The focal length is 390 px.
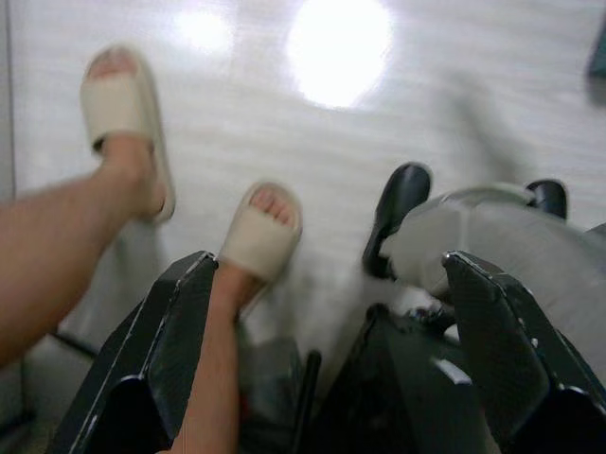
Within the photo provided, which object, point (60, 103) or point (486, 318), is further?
point (60, 103)

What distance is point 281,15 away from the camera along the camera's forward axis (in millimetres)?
576

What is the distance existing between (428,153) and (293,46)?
0.263m

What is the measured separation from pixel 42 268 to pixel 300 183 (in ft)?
1.245

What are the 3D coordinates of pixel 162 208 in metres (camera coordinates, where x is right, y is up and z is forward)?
(-0.226, 0.026, 0.613)

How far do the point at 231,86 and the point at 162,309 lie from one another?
57.4cm

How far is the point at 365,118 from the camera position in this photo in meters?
0.597

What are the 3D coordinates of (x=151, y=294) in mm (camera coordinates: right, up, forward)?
(-33, -15, 84)

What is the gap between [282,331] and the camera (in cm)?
67.4

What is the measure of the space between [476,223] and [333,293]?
16.84 inches

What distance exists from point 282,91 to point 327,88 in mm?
68

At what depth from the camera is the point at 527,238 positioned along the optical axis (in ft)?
0.660

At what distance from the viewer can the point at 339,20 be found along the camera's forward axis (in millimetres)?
572

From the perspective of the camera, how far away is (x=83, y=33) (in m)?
0.595

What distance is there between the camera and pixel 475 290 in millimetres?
94

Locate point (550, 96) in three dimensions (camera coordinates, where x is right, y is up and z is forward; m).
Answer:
(0.368, 0.193, 0.580)

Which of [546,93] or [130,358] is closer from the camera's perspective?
[130,358]

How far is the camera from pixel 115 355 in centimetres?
7.1

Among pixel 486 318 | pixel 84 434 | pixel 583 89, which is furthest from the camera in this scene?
pixel 583 89

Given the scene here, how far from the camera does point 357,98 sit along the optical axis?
59.2 centimetres

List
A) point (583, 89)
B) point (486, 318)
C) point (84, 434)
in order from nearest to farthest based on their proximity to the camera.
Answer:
1. point (84, 434)
2. point (486, 318)
3. point (583, 89)

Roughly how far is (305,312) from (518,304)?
0.601 meters

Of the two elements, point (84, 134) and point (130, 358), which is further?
point (84, 134)
